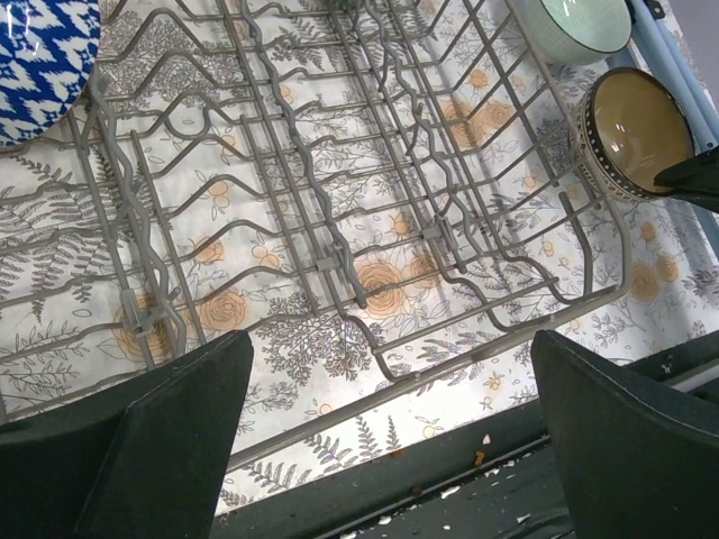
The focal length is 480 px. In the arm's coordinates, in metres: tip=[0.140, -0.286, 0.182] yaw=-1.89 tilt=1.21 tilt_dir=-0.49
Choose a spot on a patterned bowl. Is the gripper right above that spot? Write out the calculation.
Patterned bowl: pixel (579, 28)
Spot straight below the gripper: (286, 381)
Gap right in the picture ≈ 0.244 m
Gap up in the picture ≈ 0.332 m
Picture right, in the arm's axes = (cos(yaw), sin(yaw)) = (cos(-1.89), sin(-1.89)) = (-0.314, -0.949)
Picture up, in the arm's axes = (-sin(yaw), cos(yaw)) = (0.949, -0.314)
Move = gap right × picture right + gap up × picture up = 0.244 × (-0.314, -0.949) + 0.332 × (0.949, -0.314) = (0.238, -0.336) m
New position = tip + move = (0.140, -0.286) + (0.238, -0.336) = (0.378, -0.622) m
Length of the move = √(0.238² + (-0.336)²) = 0.412 m
Lined up (within 0.02 m)? 0.412 ≥ 0.02, so no
